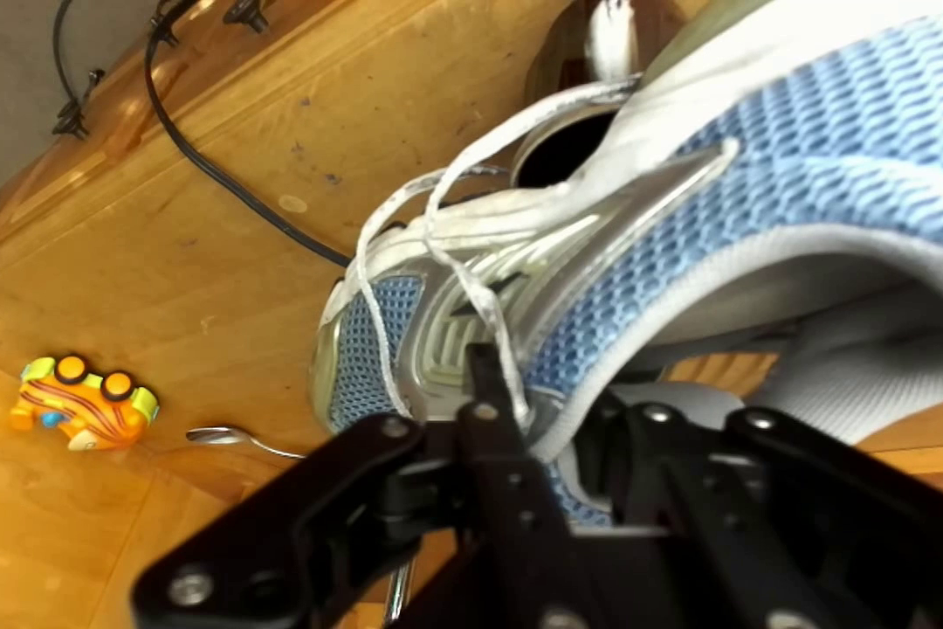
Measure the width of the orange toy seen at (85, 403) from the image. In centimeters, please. Probably around 7.6 centimeters.
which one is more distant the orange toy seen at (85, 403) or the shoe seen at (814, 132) The orange toy is farther.
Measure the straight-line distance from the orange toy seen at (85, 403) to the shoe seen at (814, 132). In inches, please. That's roughly 24.0 inches.
